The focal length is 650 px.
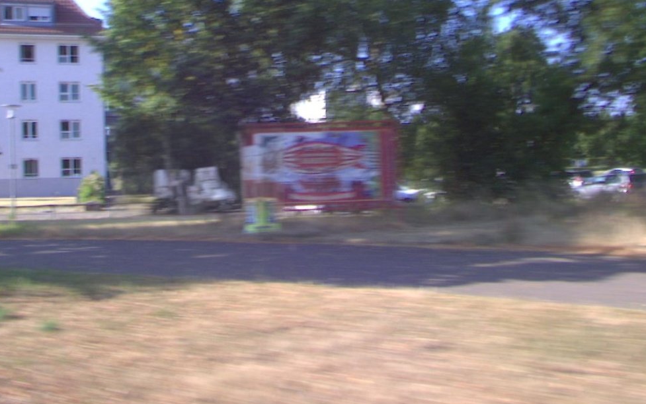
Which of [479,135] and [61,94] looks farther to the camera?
[61,94]

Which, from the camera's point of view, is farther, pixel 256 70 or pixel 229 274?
pixel 256 70

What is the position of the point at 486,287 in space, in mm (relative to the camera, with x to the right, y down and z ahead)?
(2013, 1014, 8255)

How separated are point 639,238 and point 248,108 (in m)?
8.34

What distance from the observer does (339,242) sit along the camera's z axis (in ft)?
41.3

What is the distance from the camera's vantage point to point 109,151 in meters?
48.1

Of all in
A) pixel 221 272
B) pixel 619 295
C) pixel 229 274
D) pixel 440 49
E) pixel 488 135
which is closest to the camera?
pixel 619 295

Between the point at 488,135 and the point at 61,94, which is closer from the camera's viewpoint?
the point at 488,135

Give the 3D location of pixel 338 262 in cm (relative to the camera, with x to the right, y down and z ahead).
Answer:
(22, 91, 1031)

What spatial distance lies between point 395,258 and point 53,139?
138 ft

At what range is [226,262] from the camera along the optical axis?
34.6ft

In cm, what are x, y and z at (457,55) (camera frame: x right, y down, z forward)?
(393, -419, 1950)

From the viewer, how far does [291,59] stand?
15.1 m

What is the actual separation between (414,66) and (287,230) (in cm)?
653

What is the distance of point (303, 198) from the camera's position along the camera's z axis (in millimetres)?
14743

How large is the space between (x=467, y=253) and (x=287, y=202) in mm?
4961

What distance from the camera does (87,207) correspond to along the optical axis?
33.6 meters

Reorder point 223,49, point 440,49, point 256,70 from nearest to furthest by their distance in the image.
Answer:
point 223,49 → point 256,70 → point 440,49

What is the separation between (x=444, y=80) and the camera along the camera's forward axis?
60.0 feet

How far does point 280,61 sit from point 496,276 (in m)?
8.28

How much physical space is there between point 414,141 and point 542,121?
404 centimetres

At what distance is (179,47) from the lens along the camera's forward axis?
13384 mm

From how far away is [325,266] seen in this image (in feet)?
32.8
